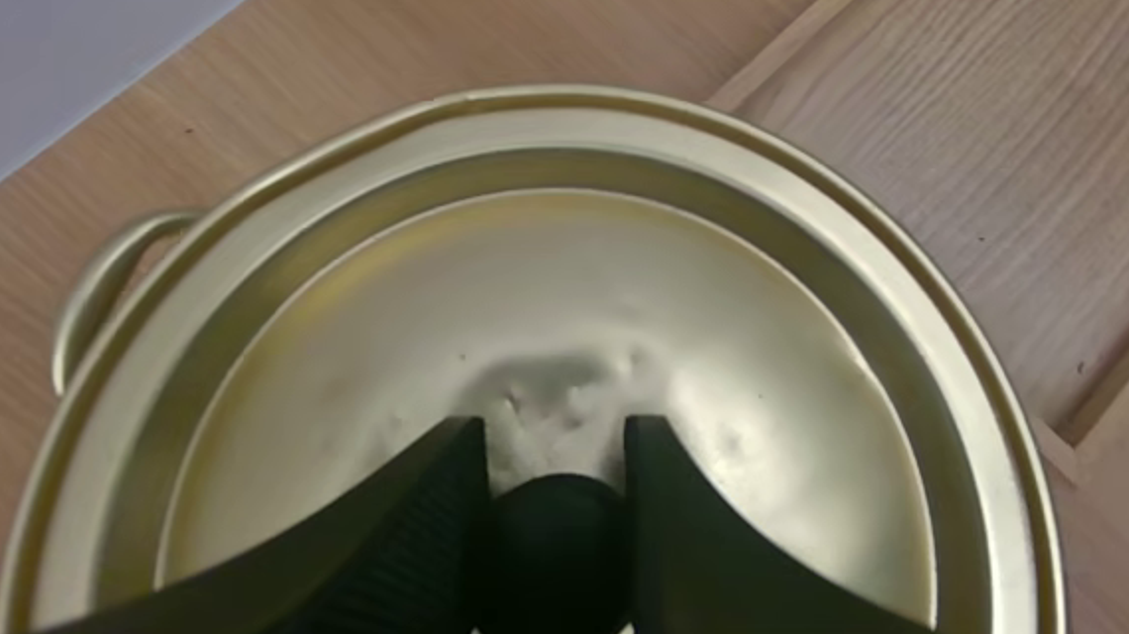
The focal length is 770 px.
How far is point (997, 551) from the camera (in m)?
0.13
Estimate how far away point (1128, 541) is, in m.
0.24
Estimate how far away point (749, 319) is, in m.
0.15
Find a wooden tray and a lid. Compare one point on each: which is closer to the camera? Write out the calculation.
Wooden tray: at (1026, 72), depth: about 27.4 cm
Lid: at (555, 264), depth: about 14.5 cm
Compare the depths: 14.5 < 27.4
Closer: lid
